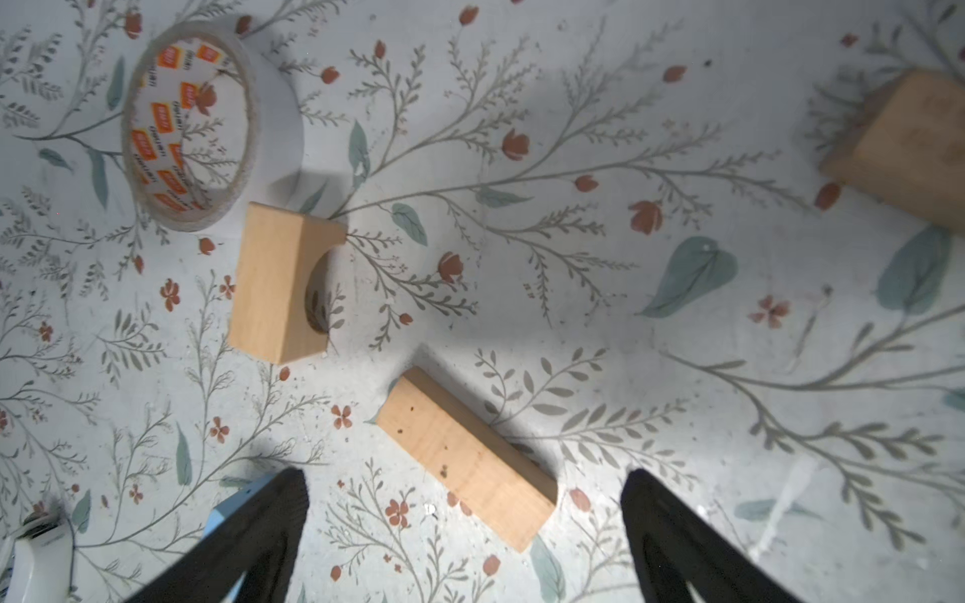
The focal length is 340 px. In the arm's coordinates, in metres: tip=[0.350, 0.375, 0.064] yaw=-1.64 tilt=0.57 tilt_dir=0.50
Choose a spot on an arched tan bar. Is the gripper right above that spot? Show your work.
Arched tan bar: pixel (272, 282)
Where the gripper would land: (502, 421)
Gap right in the picture ~ -0.087 m
Gap up in the picture ~ 0.055 m
Picture right, in the arm's axes = (cos(yaw), sin(yaw)) = (cos(-1.64), sin(-1.64)) = (-0.069, -0.998)
Picture up, in the arm's axes = (-sin(yaw), cos(yaw)) = (0.998, -0.069)
Move = gap right * picture right + gap up * picture up = -0.087 * (-0.069, -0.998) + 0.055 * (0.998, -0.069) = (0.061, 0.083) m
Goal = tip + move = (0.350, 0.375) + (0.061, 0.083) = (0.411, 0.458) m
Length of the move = sqrt(0.061**2 + 0.083**2) = 0.103 m
Lined up (within 0.02 m)? 0.103 >= 0.02, so no
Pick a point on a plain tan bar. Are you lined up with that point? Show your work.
Plain tan bar: pixel (433, 433)
Where the gripper would land: (502, 421)
Gap right in the picture ~ -0.025 m
Gap up in the picture ~ -0.003 m
Picture right, in the arm's axes = (cos(yaw), sin(yaw)) = (cos(-1.64), sin(-1.64)) = (-0.069, -0.998)
Picture up, in the arm's axes = (-sin(yaw), cos(yaw)) = (0.998, -0.069)
Move = gap right * picture right + gap up * picture up = -0.025 * (-0.069, -0.998) + (-0.003) * (0.998, -0.069) = (-0.001, 0.025) m
Goal = tip + move = (0.350, 0.375) + (-0.001, 0.025) = (0.349, 0.400) m
Length of the move = sqrt((-0.001)**2 + 0.025**2) = 0.025 m
Lined up (within 0.02 m)? 0.025 >= 0.02, so no
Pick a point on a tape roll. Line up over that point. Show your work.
Tape roll: pixel (272, 131)
Where the gripper would land: (502, 421)
Gap right in the picture ~ -0.096 m
Gap up in the picture ~ 0.118 m
Picture right, in the arm's axes = (cos(yaw), sin(yaw)) = (cos(-1.64), sin(-1.64)) = (-0.069, -0.998)
Picture up, in the arm's axes = (-sin(yaw), cos(yaw)) = (0.998, -0.069)
Move = gap right * picture right + gap up * picture up = -0.096 * (-0.069, -0.998) + 0.118 * (0.998, -0.069) = (0.124, 0.088) m
Goal = tip + move = (0.350, 0.375) + (0.124, 0.088) = (0.474, 0.463) m
Length of the move = sqrt(0.124**2 + 0.088**2) = 0.152 m
Lined up before moving (within 0.02 m)? 0.152 >= 0.02, so no
